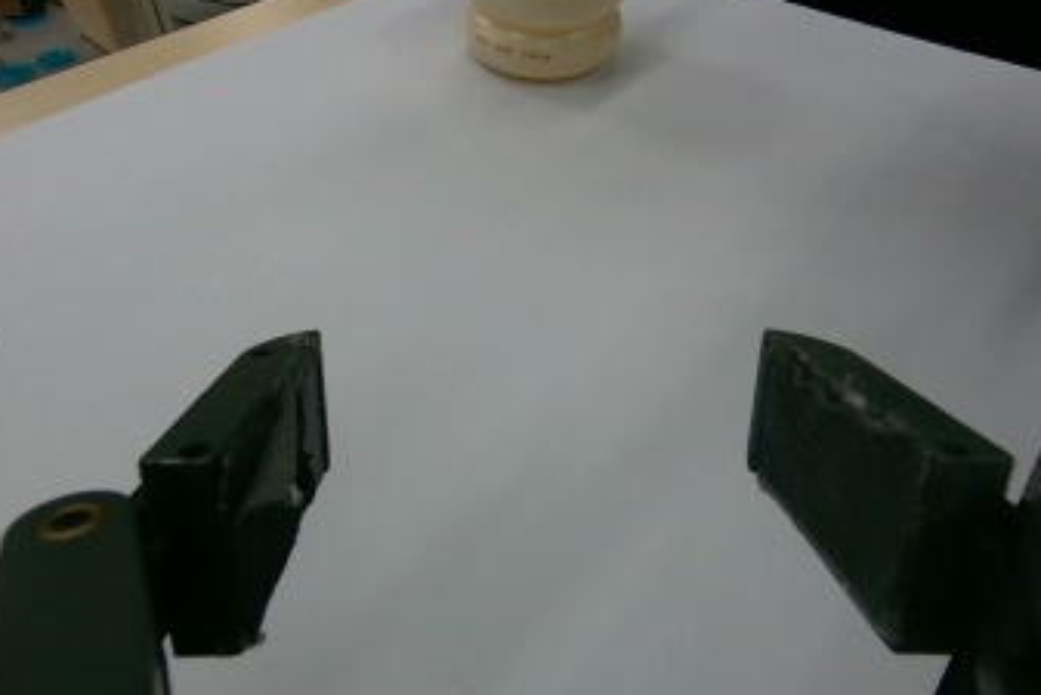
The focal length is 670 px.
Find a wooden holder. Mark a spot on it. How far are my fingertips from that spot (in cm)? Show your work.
Where the fingertips would meet: pixel (544, 371), depth ~ 11.4 cm
Wooden holder: pixel (548, 16), depth ~ 39.3 cm
Forward = object depth - fingertip depth = 39.3 - 11.4 = 27.9 cm
Right of the fingertips ~ 2.6 cm
Down from the fingertips ~ -19.0 cm
Distance = sqrt(forward**2 + right**2 + down**2) = sqrt(27.9**2 + 2.6**2 + (-19.0)**2) = 33.9 cm
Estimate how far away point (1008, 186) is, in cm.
36.4
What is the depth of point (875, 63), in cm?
45.5
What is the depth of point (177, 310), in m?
0.294
